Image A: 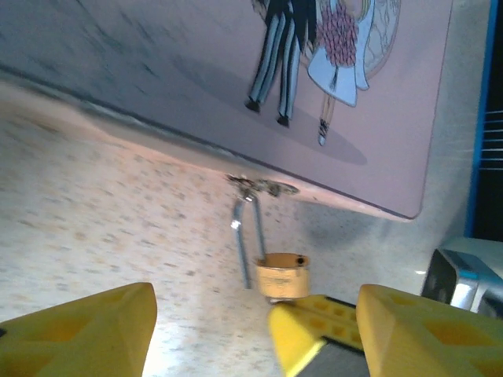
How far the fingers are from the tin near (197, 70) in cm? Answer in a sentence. Right now, the tin near (197, 70) is 7.0 cm from the gripper tips.
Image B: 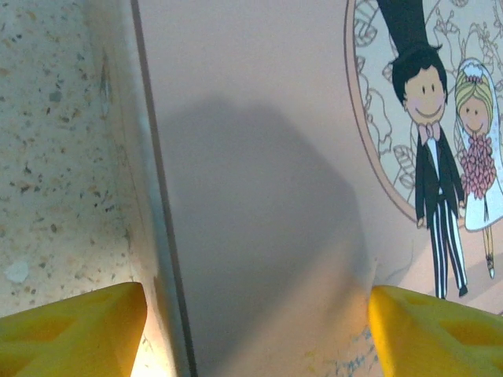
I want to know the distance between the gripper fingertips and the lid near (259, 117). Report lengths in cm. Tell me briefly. Distance from the fingertips to the lid near (259, 117): 5.5 cm.
